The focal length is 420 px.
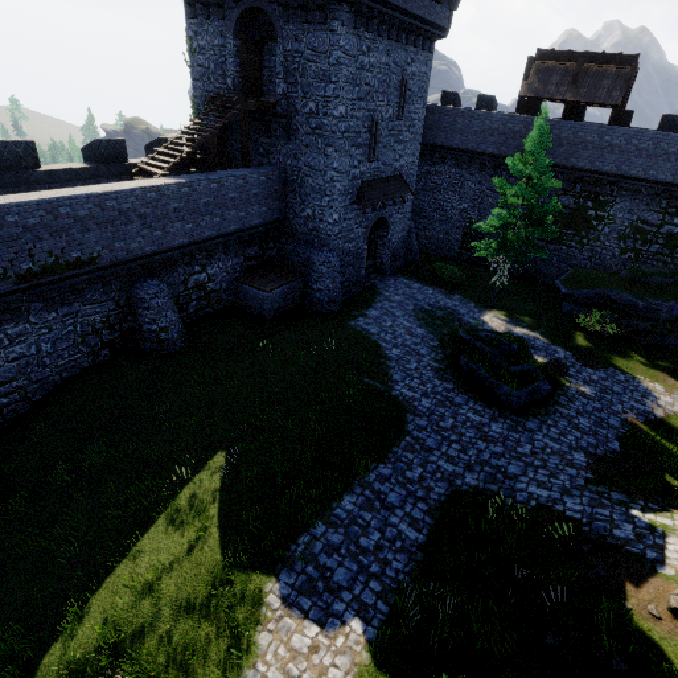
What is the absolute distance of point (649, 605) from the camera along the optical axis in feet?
27.5

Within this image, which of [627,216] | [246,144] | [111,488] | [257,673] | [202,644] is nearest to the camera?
[257,673]

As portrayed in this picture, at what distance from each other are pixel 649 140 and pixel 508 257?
38.1 ft

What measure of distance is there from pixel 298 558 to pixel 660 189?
92.3ft

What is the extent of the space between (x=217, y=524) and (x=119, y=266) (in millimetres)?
10474

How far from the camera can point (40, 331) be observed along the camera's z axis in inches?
616

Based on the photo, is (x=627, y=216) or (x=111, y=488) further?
(x=627, y=216)

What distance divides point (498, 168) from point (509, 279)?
7.88m

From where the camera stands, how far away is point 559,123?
25315mm

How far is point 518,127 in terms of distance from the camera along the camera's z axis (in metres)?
26.7

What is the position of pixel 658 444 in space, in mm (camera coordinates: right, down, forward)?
(12119, 4000, 15158)

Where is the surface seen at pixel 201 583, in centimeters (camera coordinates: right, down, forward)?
(-326, 589, 1065)

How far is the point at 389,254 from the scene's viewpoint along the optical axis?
1107 inches

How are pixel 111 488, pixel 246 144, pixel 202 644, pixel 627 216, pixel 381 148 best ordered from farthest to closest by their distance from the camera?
pixel 627 216, pixel 381 148, pixel 246 144, pixel 111 488, pixel 202 644

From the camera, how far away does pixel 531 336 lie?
21.7 meters

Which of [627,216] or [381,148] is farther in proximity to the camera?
[627,216]

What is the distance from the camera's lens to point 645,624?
825cm

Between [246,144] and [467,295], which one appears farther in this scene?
[467,295]

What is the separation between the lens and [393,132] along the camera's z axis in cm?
2364

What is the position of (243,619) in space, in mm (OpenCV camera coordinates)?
(-2104, 6343, 9941)

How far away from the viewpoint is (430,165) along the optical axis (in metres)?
31.6

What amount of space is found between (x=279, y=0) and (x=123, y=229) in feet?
39.7

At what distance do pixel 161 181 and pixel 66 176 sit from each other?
4043 mm
